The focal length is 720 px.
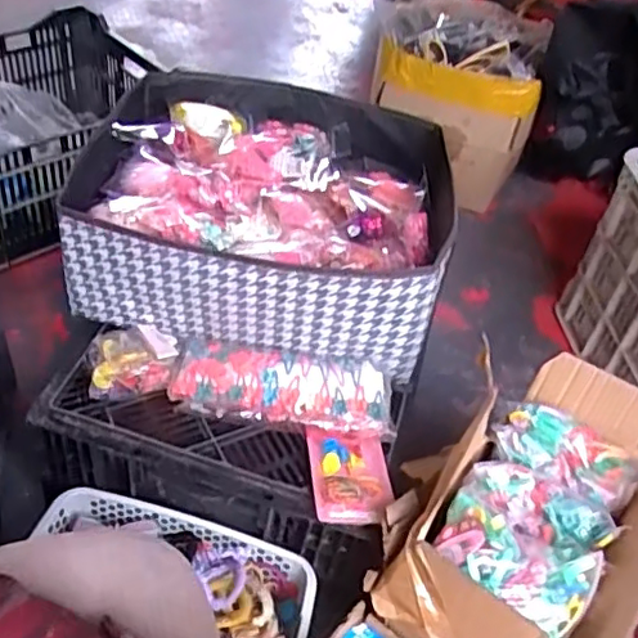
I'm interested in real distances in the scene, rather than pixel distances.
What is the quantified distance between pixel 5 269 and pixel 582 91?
1033 millimetres

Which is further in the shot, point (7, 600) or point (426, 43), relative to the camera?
point (426, 43)

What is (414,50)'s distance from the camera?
4.228ft

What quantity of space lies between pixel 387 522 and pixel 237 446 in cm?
18.9

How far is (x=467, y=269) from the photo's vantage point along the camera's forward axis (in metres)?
1.324

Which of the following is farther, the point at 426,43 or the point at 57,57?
the point at 57,57

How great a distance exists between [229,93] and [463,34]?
0.625 meters

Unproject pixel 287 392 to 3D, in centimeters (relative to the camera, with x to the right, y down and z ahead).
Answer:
(-3.3, 7.6, 74.1)

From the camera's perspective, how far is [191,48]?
1.865 meters

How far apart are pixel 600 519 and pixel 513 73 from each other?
83.6 centimetres

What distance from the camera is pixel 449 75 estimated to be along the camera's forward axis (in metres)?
1.283

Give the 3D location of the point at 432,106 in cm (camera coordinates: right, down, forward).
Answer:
(20.4, -38.5, 130.9)

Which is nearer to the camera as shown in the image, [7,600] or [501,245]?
[7,600]

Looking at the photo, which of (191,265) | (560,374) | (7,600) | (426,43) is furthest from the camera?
(426,43)

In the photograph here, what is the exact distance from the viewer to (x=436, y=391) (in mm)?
1099

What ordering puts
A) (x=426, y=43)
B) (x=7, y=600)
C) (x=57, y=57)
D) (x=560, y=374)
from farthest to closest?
(x=57, y=57), (x=426, y=43), (x=560, y=374), (x=7, y=600)

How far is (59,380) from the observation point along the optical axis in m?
0.776

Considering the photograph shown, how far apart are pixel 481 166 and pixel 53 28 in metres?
0.878

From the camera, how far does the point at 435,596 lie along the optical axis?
61.4cm

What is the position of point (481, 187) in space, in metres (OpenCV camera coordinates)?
(0.308, -0.252, 1.391)

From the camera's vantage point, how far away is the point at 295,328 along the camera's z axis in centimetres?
76.6

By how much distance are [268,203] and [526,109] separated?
27.51 inches

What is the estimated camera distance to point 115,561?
1.138ft
